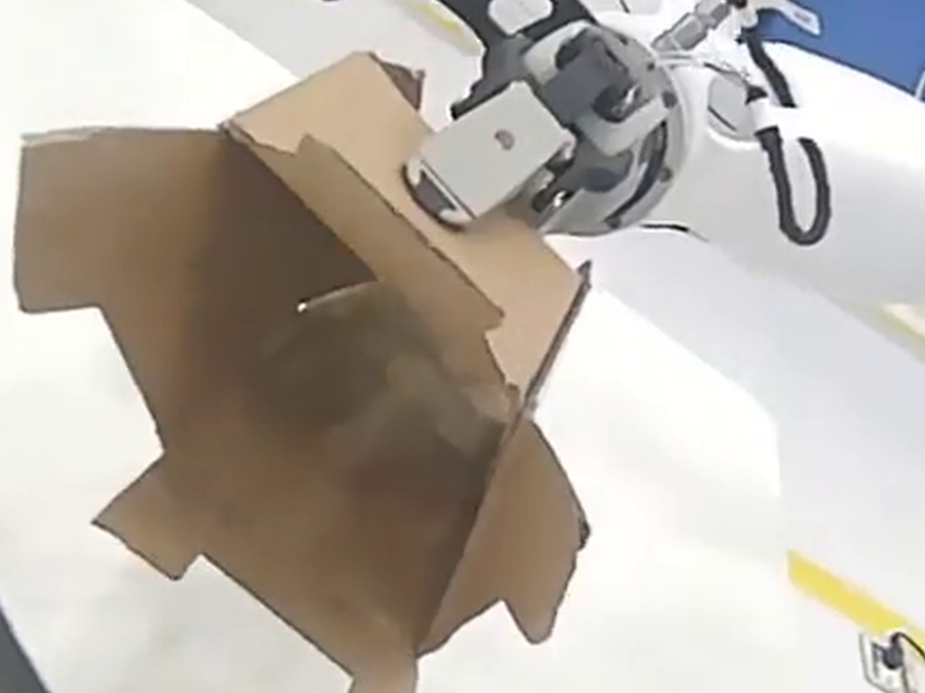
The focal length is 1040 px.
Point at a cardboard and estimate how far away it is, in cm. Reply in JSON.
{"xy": [336, 362], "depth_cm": 30.1}
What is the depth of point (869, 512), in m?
2.244
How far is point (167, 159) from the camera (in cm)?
18.8
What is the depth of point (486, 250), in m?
0.241
